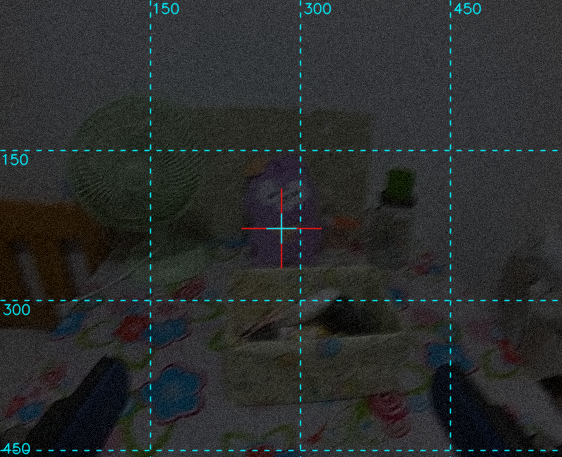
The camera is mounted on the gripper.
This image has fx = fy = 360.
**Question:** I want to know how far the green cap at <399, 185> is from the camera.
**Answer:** 642 millimetres

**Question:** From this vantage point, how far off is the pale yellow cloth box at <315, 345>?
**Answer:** 345 millimetres

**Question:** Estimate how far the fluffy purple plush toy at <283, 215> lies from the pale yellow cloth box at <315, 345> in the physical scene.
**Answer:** 350 millimetres

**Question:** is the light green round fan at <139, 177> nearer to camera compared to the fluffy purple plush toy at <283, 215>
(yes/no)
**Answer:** yes

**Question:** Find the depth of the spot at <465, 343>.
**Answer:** 478 millimetres

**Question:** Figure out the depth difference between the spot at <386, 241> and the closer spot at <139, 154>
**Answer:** 187 millimetres

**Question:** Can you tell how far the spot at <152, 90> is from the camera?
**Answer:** 666 millimetres

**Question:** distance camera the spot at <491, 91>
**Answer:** 697 millimetres

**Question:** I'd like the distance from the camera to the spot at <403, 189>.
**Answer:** 643 millimetres

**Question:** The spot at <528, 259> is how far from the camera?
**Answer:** 718 millimetres

